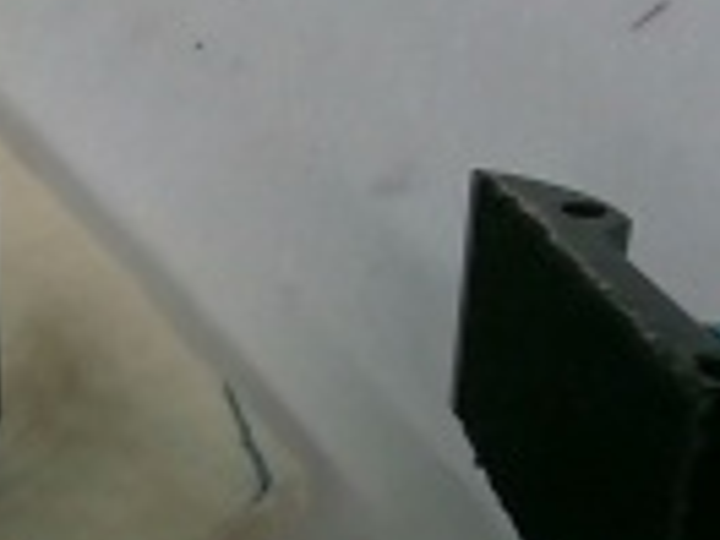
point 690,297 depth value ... 12.0 centimetres
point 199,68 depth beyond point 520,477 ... 4.0 centimetres
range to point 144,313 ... 10.7 centimetres
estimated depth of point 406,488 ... 11.4 centimetres
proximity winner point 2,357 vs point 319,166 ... point 2,357
